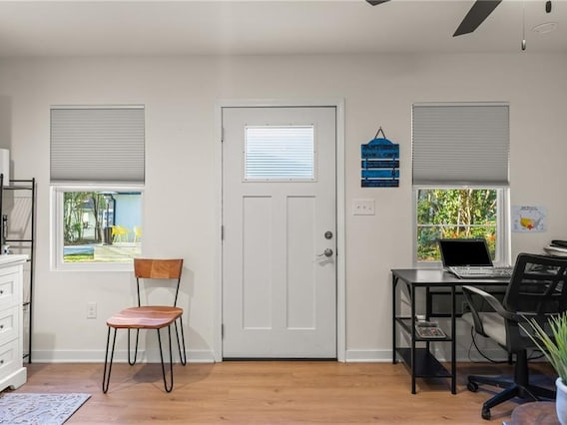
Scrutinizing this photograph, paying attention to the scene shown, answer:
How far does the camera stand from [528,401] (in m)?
2.32

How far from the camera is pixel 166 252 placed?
309 cm

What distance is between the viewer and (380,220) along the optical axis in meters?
3.09

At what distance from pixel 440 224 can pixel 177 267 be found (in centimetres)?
214

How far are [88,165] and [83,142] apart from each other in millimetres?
190

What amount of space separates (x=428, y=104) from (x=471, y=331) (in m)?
1.85

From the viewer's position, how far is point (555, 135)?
10.1ft

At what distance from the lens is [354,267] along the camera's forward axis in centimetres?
308

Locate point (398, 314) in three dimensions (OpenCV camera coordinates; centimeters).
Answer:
(92, 82, 310)

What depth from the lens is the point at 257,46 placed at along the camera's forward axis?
2928mm

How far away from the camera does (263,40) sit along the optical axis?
282 cm

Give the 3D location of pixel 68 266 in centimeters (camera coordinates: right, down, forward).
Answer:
(-176, 45, 315)

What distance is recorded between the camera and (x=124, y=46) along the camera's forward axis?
2906 millimetres

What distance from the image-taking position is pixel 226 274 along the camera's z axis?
310cm

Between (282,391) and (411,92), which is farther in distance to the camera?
(411,92)

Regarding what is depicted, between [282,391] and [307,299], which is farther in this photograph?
[307,299]

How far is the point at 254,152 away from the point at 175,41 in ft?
3.25

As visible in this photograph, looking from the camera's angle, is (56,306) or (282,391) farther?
(56,306)

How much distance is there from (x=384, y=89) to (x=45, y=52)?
2682 mm

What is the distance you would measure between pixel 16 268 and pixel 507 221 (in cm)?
366

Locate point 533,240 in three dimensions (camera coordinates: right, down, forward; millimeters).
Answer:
(1986, 226, 3095)
